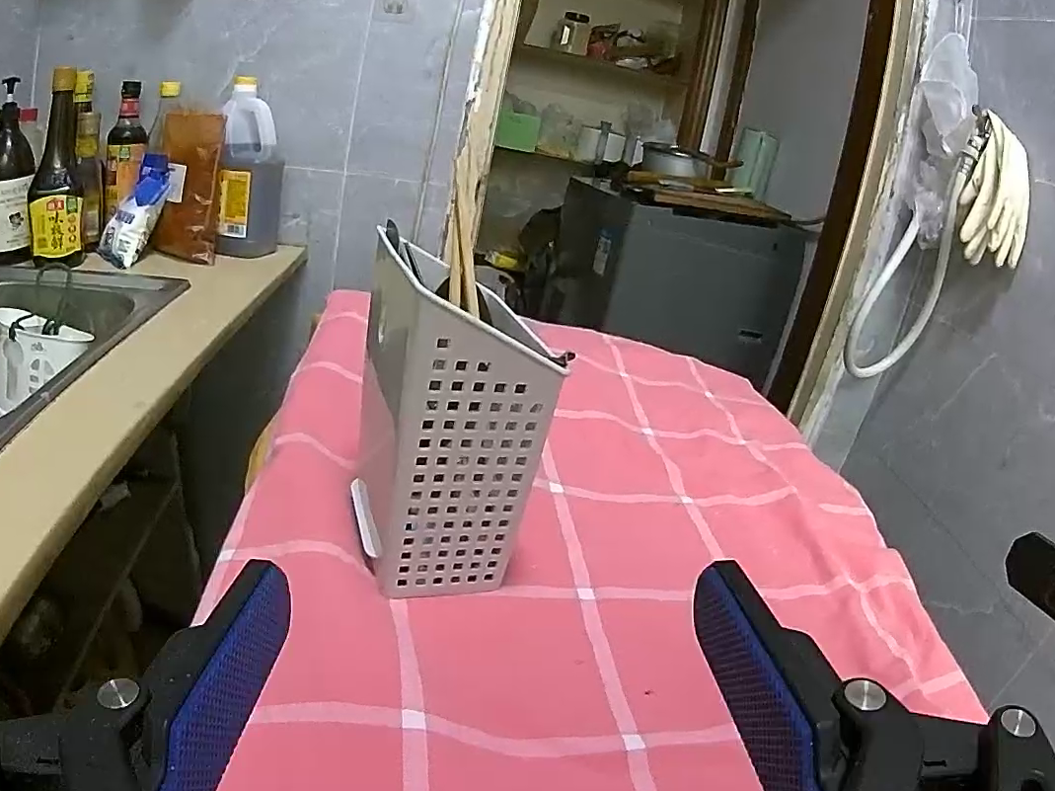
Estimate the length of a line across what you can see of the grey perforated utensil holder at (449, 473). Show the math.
Real size ≈ 17.5 cm
Edge pixels: (444, 595), (477, 277)
Size in pixels = √((477 - 444)² + (595 - 277)²) = 320 px
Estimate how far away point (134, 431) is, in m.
0.38
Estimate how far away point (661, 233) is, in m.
1.24
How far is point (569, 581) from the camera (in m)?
0.34
